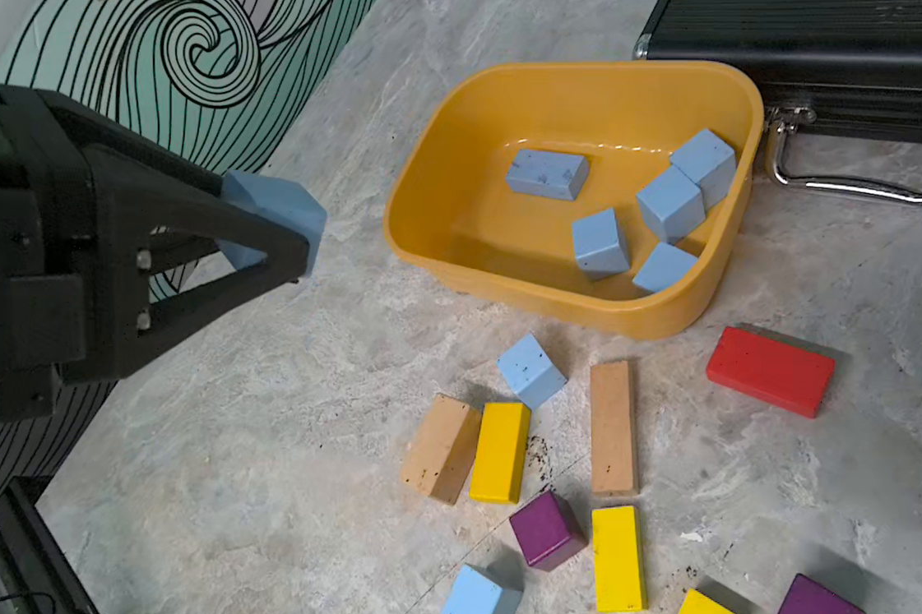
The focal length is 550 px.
| the red wooden block at (785, 376) physical width | 3.2 centimetres. |
| the yellow tub at (610, 112) observed depth | 40.1 centimetres. |
